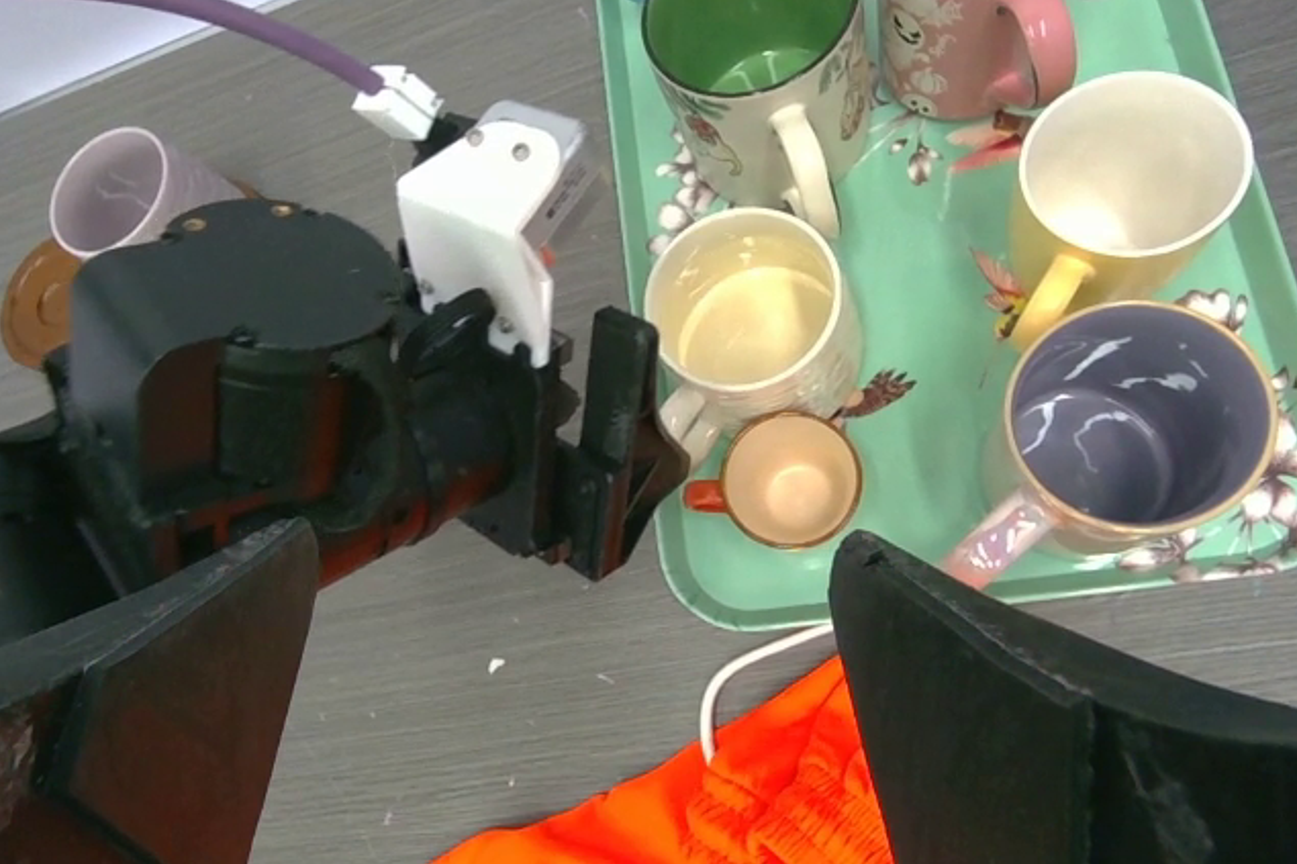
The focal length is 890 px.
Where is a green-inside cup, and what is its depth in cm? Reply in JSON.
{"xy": [750, 3], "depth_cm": 46.3}
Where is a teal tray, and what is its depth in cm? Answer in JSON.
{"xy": [924, 195], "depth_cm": 47.3}
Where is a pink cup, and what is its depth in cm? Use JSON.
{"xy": [977, 41], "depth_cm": 40.8}
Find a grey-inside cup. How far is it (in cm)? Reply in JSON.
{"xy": [1140, 399], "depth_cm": 38.6}
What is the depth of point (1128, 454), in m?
0.405
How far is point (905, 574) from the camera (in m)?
0.120
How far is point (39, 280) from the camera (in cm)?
68.1
